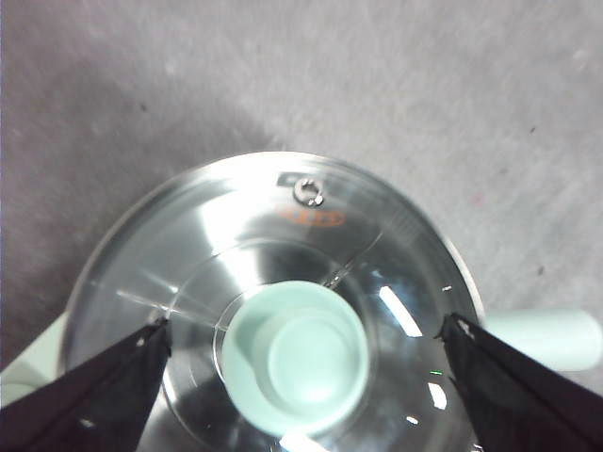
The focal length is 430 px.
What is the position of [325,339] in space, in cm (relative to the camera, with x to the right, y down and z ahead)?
(0.5, 3.2, 12.0)

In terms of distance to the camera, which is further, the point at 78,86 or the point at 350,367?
the point at 78,86

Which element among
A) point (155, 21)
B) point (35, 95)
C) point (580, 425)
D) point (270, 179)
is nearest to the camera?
point (580, 425)

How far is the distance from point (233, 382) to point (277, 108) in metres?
0.247

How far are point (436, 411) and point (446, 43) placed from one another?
0.322 m

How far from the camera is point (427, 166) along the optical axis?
13.83 inches

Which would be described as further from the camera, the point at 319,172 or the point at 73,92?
the point at 73,92

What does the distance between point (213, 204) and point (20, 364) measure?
5.45 inches

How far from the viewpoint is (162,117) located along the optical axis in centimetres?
31.9

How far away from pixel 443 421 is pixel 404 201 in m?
0.091

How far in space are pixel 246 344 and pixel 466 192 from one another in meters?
0.271

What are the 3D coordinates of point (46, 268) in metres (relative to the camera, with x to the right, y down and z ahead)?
(-0.172, 0.028, 0.282)

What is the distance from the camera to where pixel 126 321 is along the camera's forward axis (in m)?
0.167

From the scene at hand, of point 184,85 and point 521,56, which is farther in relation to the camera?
point 521,56

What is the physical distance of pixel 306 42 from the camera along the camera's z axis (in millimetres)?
356

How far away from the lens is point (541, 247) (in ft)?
1.161

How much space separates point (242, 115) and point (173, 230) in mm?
184

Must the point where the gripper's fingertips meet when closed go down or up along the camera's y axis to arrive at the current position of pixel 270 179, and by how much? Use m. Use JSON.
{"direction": "up", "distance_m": 0.049}

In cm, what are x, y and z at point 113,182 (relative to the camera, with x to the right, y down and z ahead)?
(-13.7, -3.1, 30.2)

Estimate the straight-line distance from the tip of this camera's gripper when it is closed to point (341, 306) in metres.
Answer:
0.016

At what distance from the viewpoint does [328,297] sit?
0.140 meters

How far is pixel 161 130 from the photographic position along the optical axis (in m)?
0.317

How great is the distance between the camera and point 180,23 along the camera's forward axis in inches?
13.36

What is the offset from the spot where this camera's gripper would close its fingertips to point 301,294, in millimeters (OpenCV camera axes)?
(-3, -7, 17)

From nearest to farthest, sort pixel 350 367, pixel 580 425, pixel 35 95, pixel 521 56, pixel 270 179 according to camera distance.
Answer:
pixel 580 425 < pixel 350 367 < pixel 270 179 < pixel 35 95 < pixel 521 56

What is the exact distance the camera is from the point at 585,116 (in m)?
0.391

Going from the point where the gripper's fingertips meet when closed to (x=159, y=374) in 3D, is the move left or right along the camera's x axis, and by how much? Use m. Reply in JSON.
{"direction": "left", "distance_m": 0.041}
